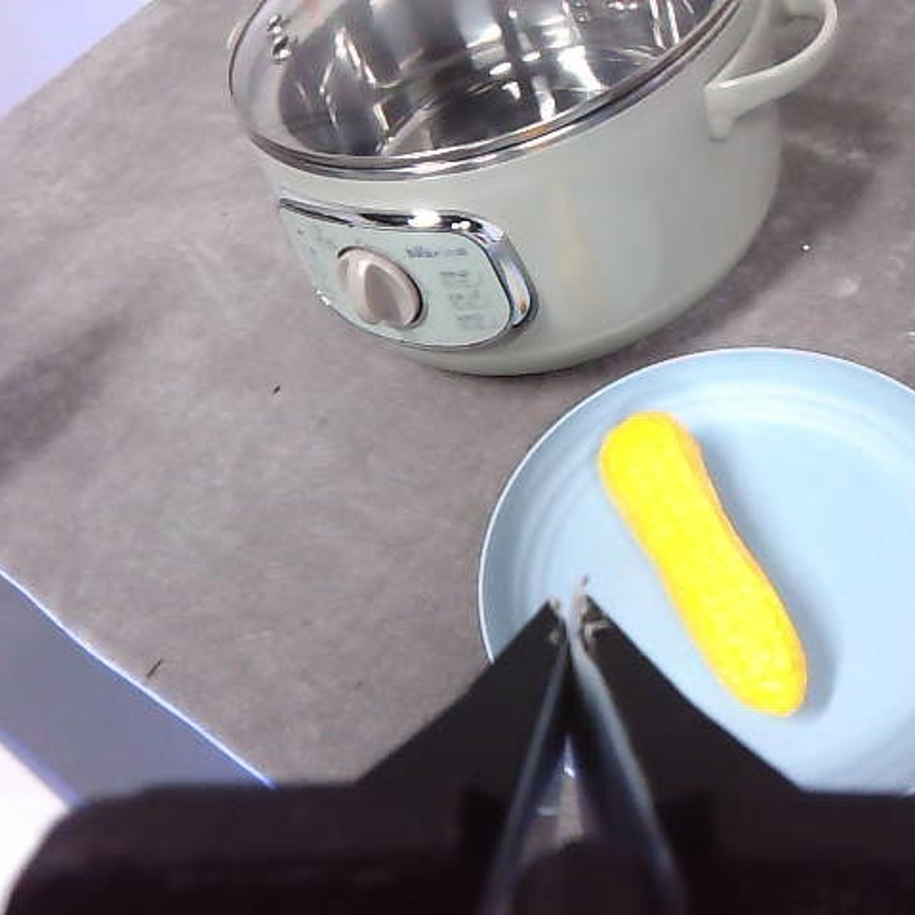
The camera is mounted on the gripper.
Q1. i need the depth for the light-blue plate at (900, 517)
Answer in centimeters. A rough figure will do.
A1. That's 34 centimeters.

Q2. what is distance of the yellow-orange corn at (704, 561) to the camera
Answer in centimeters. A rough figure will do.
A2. About 32 centimeters from the camera.

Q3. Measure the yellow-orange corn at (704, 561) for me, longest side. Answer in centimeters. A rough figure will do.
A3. Looks like 13 centimeters.

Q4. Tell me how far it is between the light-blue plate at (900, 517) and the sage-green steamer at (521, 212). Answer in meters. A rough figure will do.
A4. Estimated: 0.19 meters.

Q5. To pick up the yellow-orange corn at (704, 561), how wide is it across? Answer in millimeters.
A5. Approximately 35 millimeters.

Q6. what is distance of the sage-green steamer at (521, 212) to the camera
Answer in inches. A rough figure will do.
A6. Looks like 13 inches.

